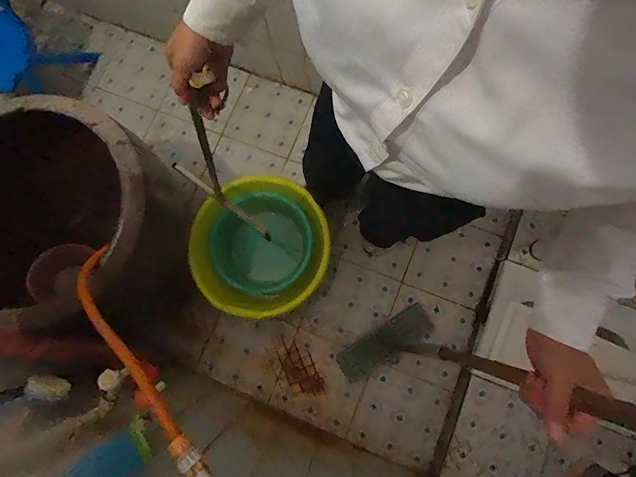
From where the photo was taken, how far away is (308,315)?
1311mm

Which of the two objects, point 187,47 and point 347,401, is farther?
point 347,401

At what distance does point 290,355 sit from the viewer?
1.29 metres

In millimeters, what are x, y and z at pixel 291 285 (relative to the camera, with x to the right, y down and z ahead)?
(-88, 159, 1228)

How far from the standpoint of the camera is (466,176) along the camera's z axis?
0.25m

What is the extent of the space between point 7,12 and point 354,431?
75.60 inches

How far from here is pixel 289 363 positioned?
1.28 meters

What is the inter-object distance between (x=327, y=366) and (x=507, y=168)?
116.7cm

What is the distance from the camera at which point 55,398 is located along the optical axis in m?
0.74

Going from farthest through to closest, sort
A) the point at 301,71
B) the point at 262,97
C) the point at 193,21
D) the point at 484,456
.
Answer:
the point at 262,97 > the point at 301,71 > the point at 484,456 > the point at 193,21

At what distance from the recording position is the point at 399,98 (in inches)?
9.11

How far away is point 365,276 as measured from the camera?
51.67 inches

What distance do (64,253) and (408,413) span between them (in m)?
1.15

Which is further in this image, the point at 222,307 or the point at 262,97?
the point at 262,97

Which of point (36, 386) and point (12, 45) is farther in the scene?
point (12, 45)

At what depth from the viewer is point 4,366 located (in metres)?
0.78

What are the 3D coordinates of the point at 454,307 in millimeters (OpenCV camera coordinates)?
(485, 246, 1240)

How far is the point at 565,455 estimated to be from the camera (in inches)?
43.50

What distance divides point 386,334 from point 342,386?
24.2 centimetres

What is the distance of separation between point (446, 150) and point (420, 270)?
1103 millimetres

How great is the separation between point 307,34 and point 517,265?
1.20 m

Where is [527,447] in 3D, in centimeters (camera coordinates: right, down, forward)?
(68.0, 67.6, 112.0)

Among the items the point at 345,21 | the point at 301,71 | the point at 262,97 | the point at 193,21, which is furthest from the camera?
the point at 262,97
